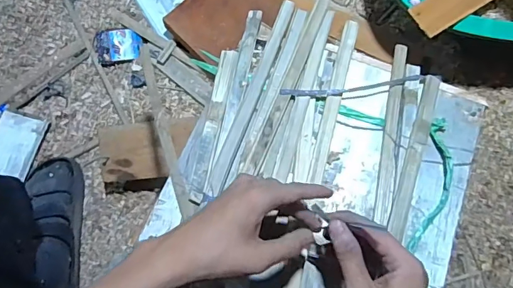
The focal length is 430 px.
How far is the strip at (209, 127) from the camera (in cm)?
51.7
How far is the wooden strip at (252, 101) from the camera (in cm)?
53.4
